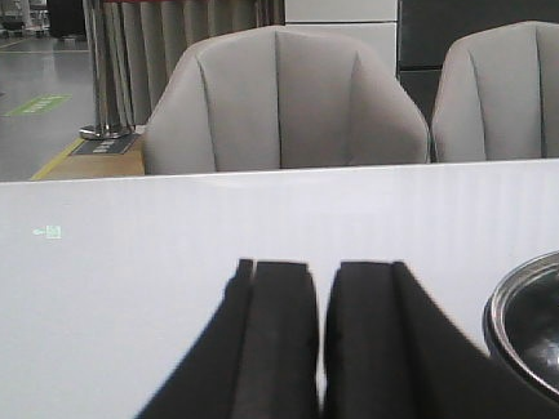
Prompt: Which is at a greater distance from the camera, pixel (495, 133) or pixel (20, 404)? Return JSON.
Response: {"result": "pixel (495, 133)"}

Prompt: From where the camera is, is pixel (399, 399) the more distant one compared to pixel (171, 121)? Return JSON.
Response: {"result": false}

Prompt: Camera distance of pixel (320, 110)? Answer in m. Return JSON.
Response: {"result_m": 1.146}

Prompt: How far off is pixel (243, 143) from whoever took this picture? Answer in m. Return JSON.
Response: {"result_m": 1.143}

Prompt: So how far away from us is pixel (424, 191) in this picture? Answer in m. Return JSON.
Response: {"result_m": 0.793}

Prompt: How far is pixel (320, 110) away from pixel (399, 399)? Answer in m. Return JSON.
Response: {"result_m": 1.082}

